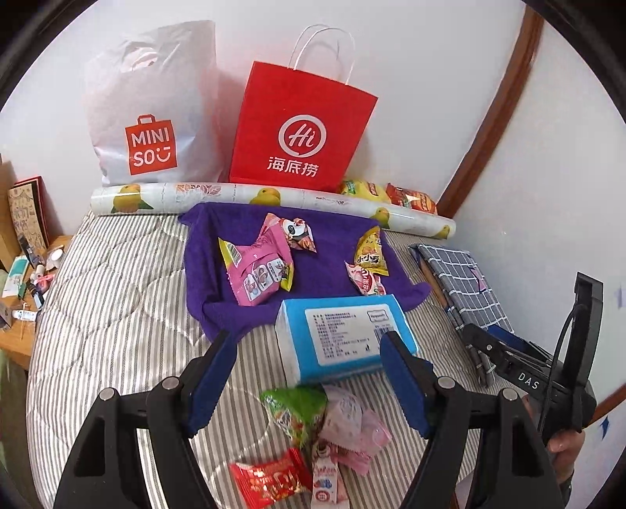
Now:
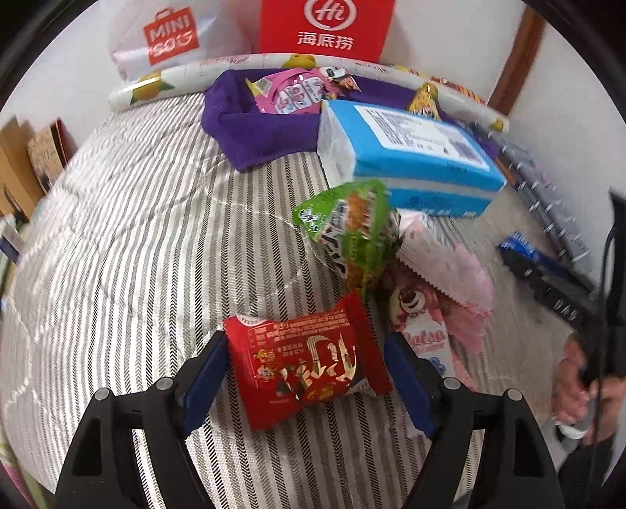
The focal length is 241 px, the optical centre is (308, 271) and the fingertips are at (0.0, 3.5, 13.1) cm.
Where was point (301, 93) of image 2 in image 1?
[265, 273]
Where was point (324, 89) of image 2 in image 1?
[283, 269]
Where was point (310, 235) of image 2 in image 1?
[271, 410]
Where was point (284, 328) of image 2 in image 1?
[261, 469]
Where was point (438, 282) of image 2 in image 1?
[341, 443]
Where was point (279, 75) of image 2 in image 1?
[248, 253]
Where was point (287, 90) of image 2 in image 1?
[254, 274]
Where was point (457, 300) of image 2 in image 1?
[352, 450]
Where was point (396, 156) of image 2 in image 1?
[327, 369]
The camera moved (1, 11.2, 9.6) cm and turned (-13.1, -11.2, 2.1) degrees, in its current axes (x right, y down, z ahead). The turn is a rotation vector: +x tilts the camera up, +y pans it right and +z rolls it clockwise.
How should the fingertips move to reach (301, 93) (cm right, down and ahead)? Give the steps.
In image 1: (265, 273)
Lens distortion: too large to triangulate
Estimated depth ~ 18.8 cm
Right of the camera ~ -0.7 cm
Down from the camera ~ -17.4 cm
Offset = (right, down, depth) - fingertips = (-0.7, -17.4, 18.8) - (0.0, 3.5, 13.1) = (-0.7, -20.9, 5.7) cm
Between the fingers? no
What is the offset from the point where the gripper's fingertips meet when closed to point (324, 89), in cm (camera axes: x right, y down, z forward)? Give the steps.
In image 1: (283, 269)
Lens distortion: too large to triangulate
Estimated depth ~ 19.0 cm
Right of the camera ~ 1.5 cm
Down from the camera ~ -18.3 cm
Offset = (right, down, depth) - fingertips = (1.5, -18.3, 19.0) - (0.0, 3.5, 13.1) = (1.5, -21.8, 5.9) cm
Between the fingers? no
